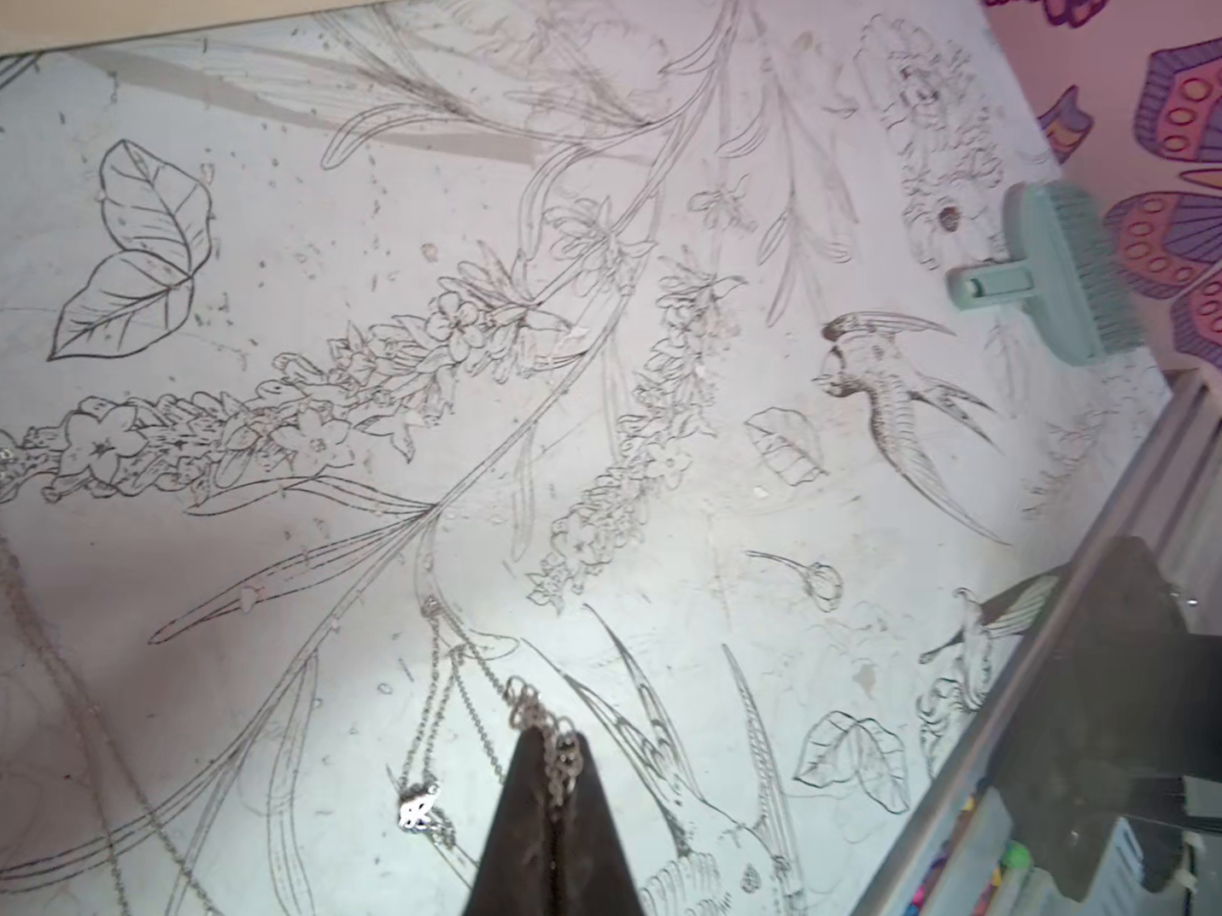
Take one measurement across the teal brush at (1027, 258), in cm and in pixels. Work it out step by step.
Physical size ≈ 11.1 cm
Edge pixels: (1005, 196), (1064, 362)
Size in pixels = √((1064 − 1005)² + (362 − 196)²) = 176 px
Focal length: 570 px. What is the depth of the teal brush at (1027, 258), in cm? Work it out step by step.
Distance from the camera = focal length × physical size ÷ size in pixels = 570 × 11.1 ÷ 176 = 35.9 cm
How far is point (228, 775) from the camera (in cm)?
15.4
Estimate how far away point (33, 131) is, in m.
0.163
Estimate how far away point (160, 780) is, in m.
0.148
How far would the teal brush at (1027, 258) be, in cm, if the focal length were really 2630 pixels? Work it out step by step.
Distance from the camera = focal length × physical size ÷ size in pixels = 2630 × 11.1 ÷ 176 = 165.9 cm
